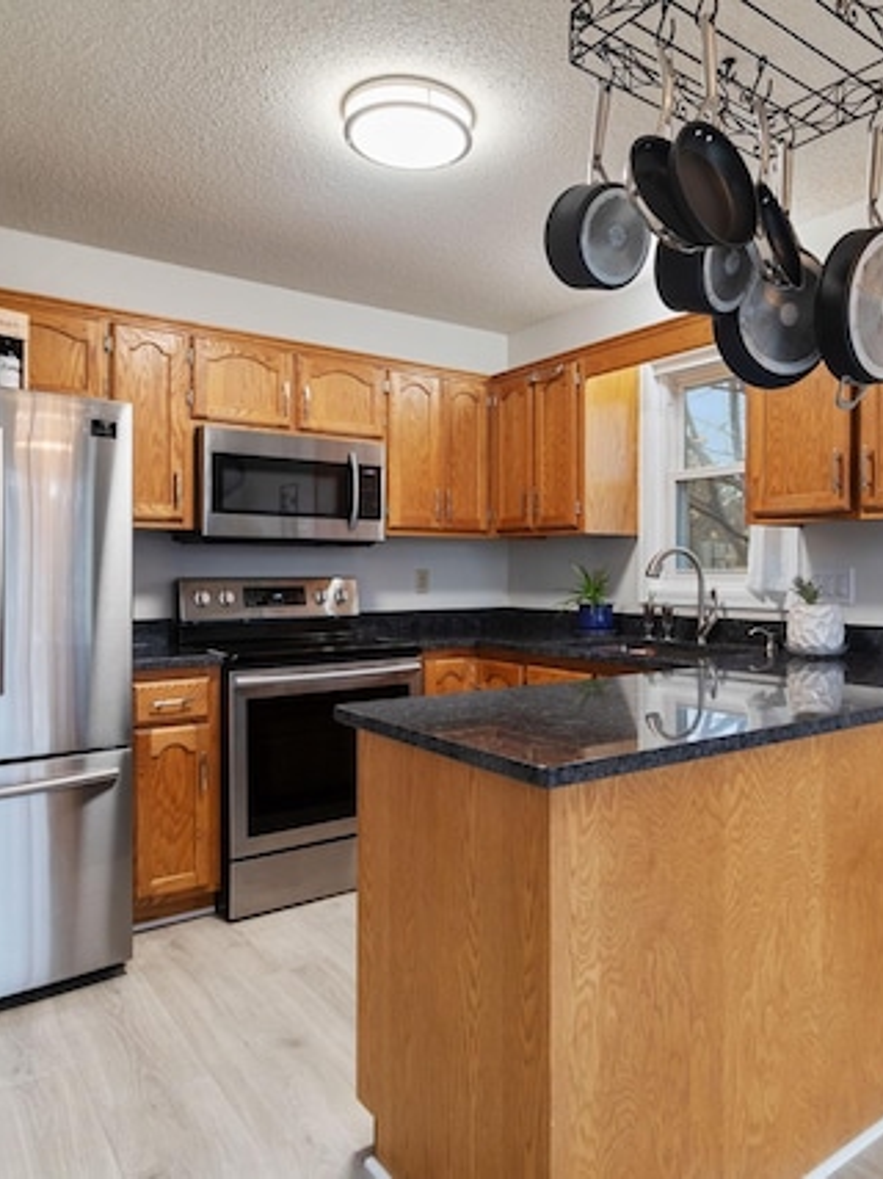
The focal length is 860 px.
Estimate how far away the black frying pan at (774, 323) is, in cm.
168.8
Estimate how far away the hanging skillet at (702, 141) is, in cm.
135.6
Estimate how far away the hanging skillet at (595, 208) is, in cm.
156.5
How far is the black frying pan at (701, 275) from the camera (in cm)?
155.4
